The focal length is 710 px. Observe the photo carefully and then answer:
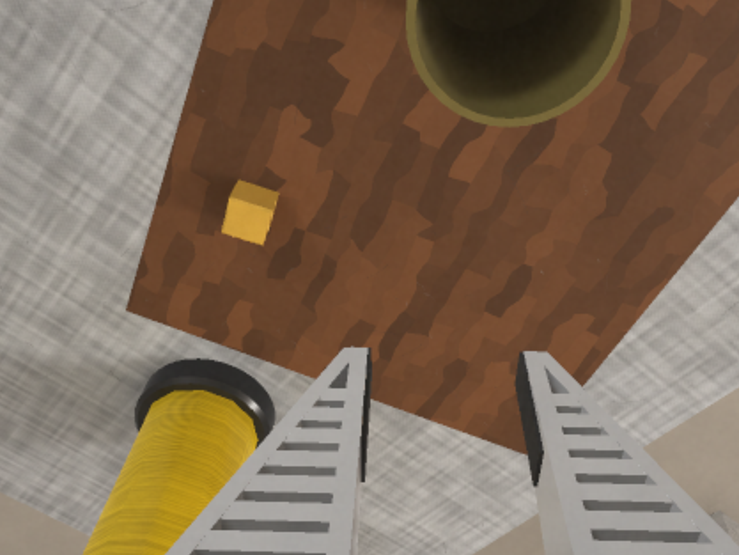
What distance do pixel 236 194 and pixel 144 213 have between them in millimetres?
65

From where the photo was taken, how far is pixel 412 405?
0.47m

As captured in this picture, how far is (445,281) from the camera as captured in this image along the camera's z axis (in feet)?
1.35

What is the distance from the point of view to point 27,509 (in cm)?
203.4

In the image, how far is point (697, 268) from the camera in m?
0.40

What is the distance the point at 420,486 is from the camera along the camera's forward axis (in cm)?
51.2

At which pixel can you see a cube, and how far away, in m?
(250, 211), 0.371 m

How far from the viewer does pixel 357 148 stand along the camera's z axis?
0.37 meters

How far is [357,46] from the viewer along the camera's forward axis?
343 millimetres

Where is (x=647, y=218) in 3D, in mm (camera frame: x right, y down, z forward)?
(150, -32, 381)

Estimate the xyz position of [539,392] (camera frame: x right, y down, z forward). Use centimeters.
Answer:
(3.2, 2.2, 13.3)

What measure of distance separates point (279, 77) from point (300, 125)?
0.03 m

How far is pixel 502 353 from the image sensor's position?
439mm
